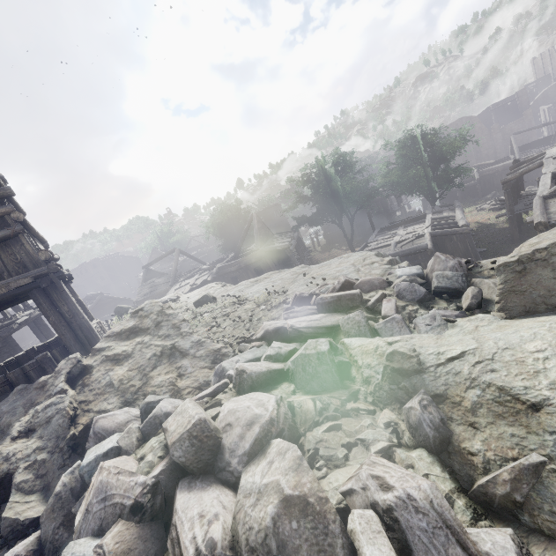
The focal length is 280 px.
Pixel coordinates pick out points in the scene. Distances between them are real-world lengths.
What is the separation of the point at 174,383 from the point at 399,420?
2.93 meters

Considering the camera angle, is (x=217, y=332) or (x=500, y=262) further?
(x=217, y=332)

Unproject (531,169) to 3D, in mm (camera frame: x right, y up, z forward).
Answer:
(16841, 7191, 18665)

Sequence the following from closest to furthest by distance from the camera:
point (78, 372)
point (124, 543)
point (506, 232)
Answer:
point (124, 543), point (78, 372), point (506, 232)

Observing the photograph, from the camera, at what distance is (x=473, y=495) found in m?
1.69

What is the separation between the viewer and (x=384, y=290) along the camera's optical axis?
4.64 m

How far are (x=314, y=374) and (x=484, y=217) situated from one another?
35860mm

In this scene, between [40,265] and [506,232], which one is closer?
[40,265]

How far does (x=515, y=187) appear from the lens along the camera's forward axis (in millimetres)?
23067

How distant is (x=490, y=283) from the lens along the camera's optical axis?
12.0ft

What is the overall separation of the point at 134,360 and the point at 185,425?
273cm

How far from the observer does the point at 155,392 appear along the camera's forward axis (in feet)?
12.7

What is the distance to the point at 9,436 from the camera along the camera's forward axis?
4160mm

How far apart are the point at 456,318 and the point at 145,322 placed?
490cm

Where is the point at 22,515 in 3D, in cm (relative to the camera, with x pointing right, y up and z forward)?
(-276, -256, 305)

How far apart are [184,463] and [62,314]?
261 inches

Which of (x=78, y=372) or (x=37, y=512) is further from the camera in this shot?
(x=78, y=372)

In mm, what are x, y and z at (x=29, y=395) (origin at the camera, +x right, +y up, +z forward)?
(-4446, -2097, 5058)

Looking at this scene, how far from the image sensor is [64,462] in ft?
11.6

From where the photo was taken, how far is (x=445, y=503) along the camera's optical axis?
1.42m

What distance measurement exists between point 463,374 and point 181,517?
6.84 ft

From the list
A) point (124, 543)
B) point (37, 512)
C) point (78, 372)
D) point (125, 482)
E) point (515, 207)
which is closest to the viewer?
point (124, 543)

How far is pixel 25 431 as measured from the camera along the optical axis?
4218 millimetres
